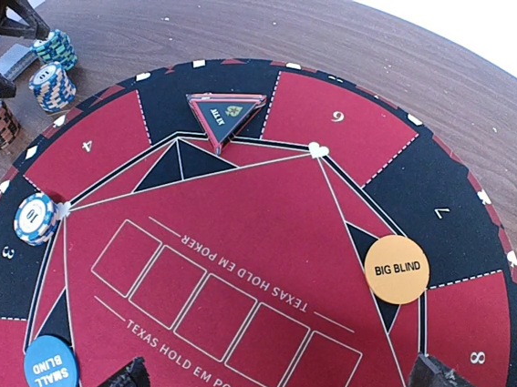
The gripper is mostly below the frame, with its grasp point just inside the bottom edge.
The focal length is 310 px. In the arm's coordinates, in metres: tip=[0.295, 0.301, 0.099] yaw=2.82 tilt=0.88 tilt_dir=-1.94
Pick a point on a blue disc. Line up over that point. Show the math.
Blue disc: at (51, 369)
Where the gripper would land: (275, 371)
Gap right in the picture ≈ -0.151 m
Gap up in the picture ≈ -0.015 m
Picture right, in the arm's axes = (cos(yaw), sin(yaw)) = (cos(2.82), sin(2.82)) = (-0.949, 0.316)
Picture up, in the arm's axes = (-sin(yaw), cos(yaw)) = (-0.316, -0.949)
Move = gap right * picture right + gap up * picture up = -0.151 * (-0.949, 0.316) + (-0.015) * (-0.316, -0.949) = (0.148, -0.033) m
Goal = tip + move = (0.295, 0.301) + (0.148, -0.033) = (0.443, 0.268) m
Length of the move = sqrt(0.148^2 + (-0.033)^2) = 0.152 m
Already lined up (within 0.02 m)? 0.152 >= 0.02, so no
